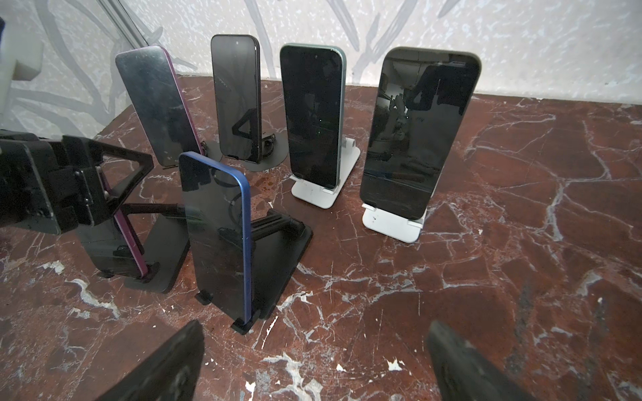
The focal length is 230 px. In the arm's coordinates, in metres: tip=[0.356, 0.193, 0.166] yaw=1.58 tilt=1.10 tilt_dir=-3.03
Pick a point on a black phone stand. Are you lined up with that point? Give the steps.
Black phone stand: pixel (164, 249)
Where the gripper would land, going straight down: (346, 358)
Gap right in the picture ~ -0.245 m
Gap up in the picture ~ 0.117 m
Picture right, in the arm's axes = (cos(yaw), sin(yaw)) = (cos(1.58), sin(1.58)) = (-0.009, 1.000)
Picture up, in the arm's axes = (-sin(yaw), cos(yaw)) = (-1.000, -0.009)
Move = gap right * picture right + gap up * picture up = -0.245 * (-0.009, 1.000) + 0.117 * (-1.000, -0.009) = (-0.115, -0.246) m
Target = tip + move = (0.356, 0.193) + (-0.115, -0.246) = (0.241, -0.053) m
Length of the move = sqrt((-0.115)**2 + (-0.246)**2) = 0.272 m
Lined up (within 0.02 m)? 0.272 >= 0.02, so no
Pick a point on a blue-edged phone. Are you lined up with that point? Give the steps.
Blue-edged phone: pixel (218, 236)
Where the gripper would land, going straight down: (346, 358)
Gap right in the picture ~ -0.091 m
Gap up in the picture ~ 0.072 m
Picture right, in the arm's axes = (cos(yaw), sin(yaw)) = (cos(1.58), sin(1.58)) = (-0.009, 1.000)
Picture up, in the arm's axes = (-sin(yaw), cos(yaw)) = (-1.000, -0.009)
Move = gap right * picture right + gap up * picture up = -0.091 * (-0.009, 1.000) + 0.072 * (-1.000, -0.009) = (-0.071, -0.092) m
Target = tip + move = (0.356, 0.193) + (-0.071, -0.092) = (0.285, 0.101) m
Length of the move = sqrt((-0.071)**2 + (-0.092)**2) = 0.116 m
Lined up (within 0.02 m)? 0.116 >= 0.02, so no
